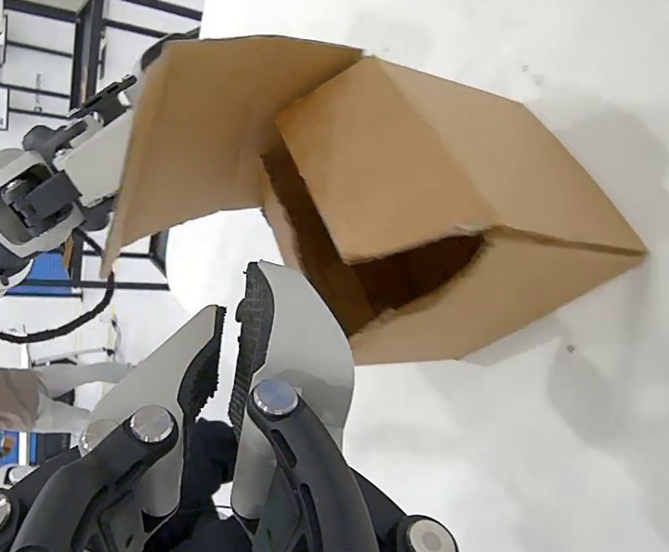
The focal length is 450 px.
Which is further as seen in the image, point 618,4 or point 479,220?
point 618,4

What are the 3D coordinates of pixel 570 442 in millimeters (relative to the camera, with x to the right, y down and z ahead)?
(84, 62, 183)

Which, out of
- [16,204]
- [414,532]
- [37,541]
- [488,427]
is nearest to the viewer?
[37,541]

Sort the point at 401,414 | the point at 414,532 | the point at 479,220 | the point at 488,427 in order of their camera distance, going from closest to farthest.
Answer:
1. the point at 414,532
2. the point at 479,220
3. the point at 488,427
4. the point at 401,414

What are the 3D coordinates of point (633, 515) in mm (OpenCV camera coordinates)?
(98, 80, 167)

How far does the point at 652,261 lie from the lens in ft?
0.556

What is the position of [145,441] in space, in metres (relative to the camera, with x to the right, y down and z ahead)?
(-0.033, 0.030, 0.071)

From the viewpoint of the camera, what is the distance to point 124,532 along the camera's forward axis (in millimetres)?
69

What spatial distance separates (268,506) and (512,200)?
9.9cm

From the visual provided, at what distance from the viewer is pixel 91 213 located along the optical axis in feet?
0.576

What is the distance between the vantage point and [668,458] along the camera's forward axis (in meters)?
0.161

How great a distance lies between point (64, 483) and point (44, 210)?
0.132 m

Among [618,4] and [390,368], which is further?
[390,368]

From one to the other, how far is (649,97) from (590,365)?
93 mm

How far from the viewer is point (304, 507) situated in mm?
68

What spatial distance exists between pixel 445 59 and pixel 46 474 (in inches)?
9.55

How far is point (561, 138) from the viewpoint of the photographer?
195 millimetres

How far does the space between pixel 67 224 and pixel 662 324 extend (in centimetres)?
22.4

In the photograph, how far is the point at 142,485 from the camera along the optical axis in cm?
7.1

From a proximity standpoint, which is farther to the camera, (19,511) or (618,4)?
(618,4)

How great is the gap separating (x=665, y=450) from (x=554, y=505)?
0.046 m

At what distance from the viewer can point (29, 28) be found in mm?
2643

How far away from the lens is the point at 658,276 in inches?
6.63
